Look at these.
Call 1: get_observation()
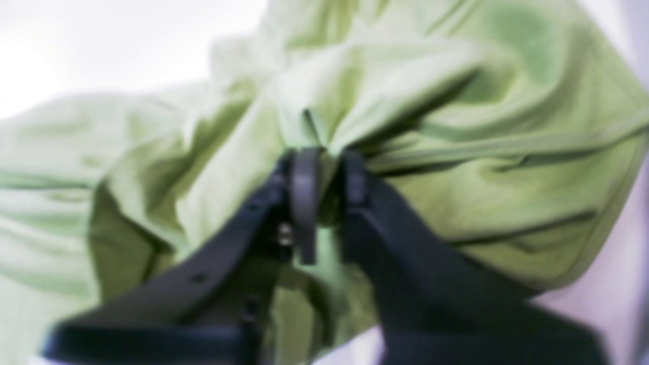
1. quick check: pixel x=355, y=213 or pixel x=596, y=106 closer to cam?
pixel x=355, y=213
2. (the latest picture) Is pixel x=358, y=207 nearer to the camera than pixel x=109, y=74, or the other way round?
pixel x=358, y=207
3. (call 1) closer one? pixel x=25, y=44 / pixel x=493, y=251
pixel x=493, y=251
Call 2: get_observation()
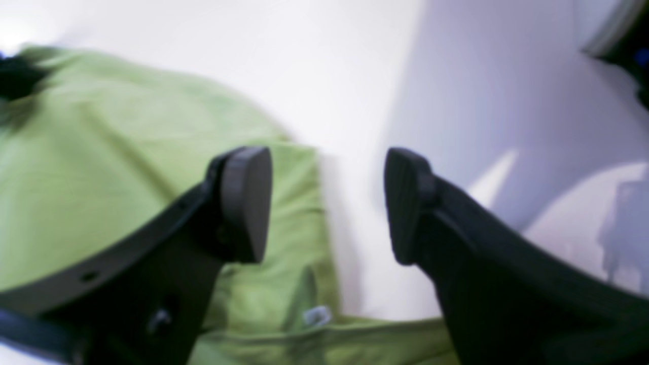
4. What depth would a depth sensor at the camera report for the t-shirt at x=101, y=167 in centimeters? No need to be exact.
about 26cm
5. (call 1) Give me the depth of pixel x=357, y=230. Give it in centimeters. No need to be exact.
about 8cm
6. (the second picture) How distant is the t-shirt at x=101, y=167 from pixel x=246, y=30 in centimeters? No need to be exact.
about 20cm
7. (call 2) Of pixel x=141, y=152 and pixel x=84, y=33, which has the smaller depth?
pixel x=141, y=152
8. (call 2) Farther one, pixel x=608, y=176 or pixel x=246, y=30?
pixel x=246, y=30
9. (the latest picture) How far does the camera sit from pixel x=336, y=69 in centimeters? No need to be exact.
about 28cm
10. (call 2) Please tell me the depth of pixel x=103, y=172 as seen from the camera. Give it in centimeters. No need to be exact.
about 26cm
